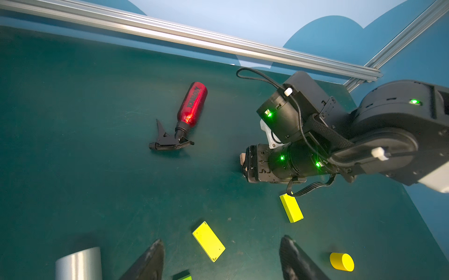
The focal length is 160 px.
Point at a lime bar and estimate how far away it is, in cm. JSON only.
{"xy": [208, 241], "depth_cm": 28.5}
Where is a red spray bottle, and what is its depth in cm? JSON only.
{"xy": [192, 104], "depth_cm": 35.9}
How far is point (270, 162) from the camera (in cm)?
26.5
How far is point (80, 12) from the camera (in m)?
0.33
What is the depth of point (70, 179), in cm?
27.5
